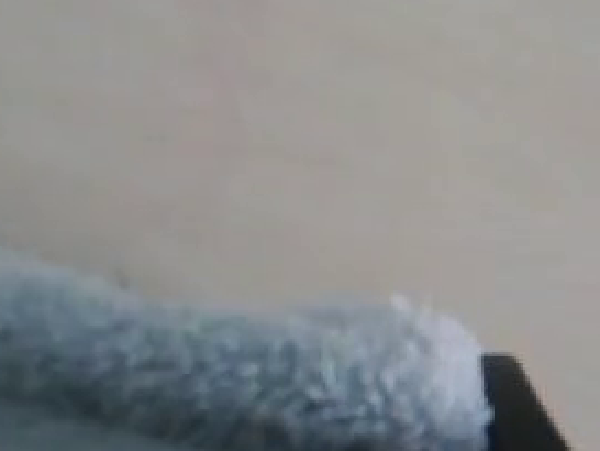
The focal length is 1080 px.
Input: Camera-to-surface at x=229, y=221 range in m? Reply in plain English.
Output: I'd estimate 0.374 m.
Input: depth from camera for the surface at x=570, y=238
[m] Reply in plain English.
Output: About 0.381 m from the camera.
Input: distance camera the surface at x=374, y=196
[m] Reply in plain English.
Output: Roughly 0.380 m from the viewpoint.
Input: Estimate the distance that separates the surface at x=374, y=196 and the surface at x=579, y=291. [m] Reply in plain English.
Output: Just about 0.080 m.
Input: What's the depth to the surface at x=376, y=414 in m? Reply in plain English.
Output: Around 0.101 m.
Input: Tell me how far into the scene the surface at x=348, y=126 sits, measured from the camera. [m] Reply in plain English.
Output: Looks like 0.386 m.
